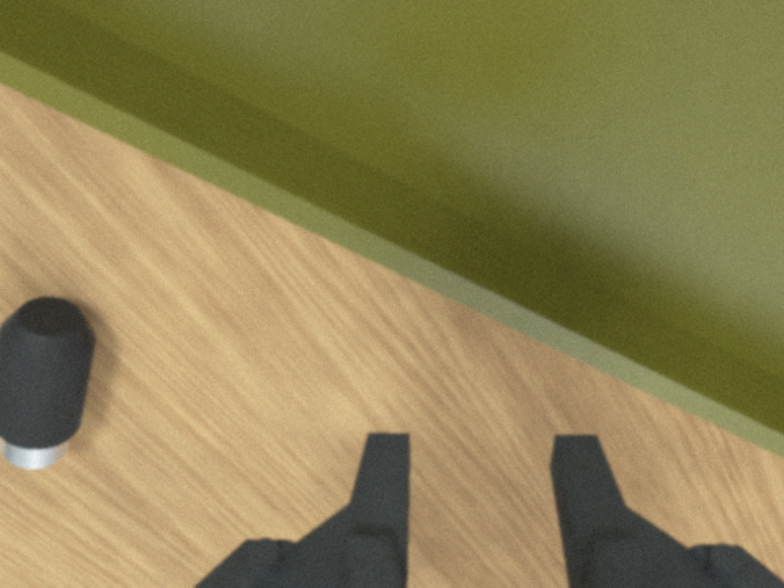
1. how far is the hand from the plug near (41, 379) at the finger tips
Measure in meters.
0.116 m
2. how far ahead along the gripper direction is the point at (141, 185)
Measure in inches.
2.7 in
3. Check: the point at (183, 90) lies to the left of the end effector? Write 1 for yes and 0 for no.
1
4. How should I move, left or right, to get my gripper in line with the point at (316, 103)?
Left
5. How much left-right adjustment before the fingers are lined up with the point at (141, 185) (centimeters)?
Left: 7.6 cm
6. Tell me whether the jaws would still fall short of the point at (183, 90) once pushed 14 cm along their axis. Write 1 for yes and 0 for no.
0
